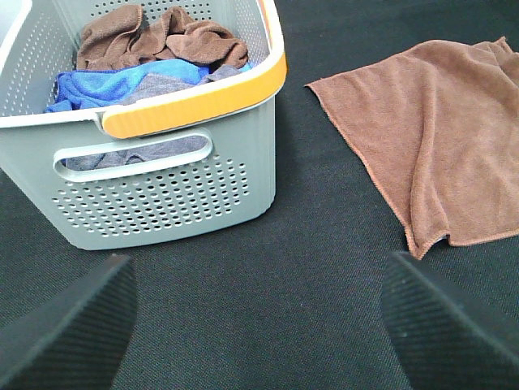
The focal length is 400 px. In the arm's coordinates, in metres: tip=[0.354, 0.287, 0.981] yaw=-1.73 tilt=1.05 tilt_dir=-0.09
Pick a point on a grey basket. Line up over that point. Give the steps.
Grey basket: pixel (162, 187)
Spot straight below the gripper: below the image
Gap right in the image ≈ -0.100 m
Gap up in the image ≈ 0.165 m
Image right, in the arm's axes = (cos(yaw), sin(yaw)) = (cos(-1.73), sin(-1.73)) = (-0.159, -0.987)
Image up, in the arm's axes = (-sin(yaw), cos(yaw)) = (0.987, -0.159)
Move = gap right × image right + gap up × image up = -0.100 × (-0.159, -0.987) + 0.165 × (0.987, -0.159) = (0.179, 0.072) m
Target = tip + move = (0.354, 0.287) + (0.179, 0.072) = (0.533, 0.359) m
Length of the move = √(0.179² + 0.072²) = 0.193 m
Lined up before moving (within 0.02 m)? 0.193 ≥ 0.02, so no
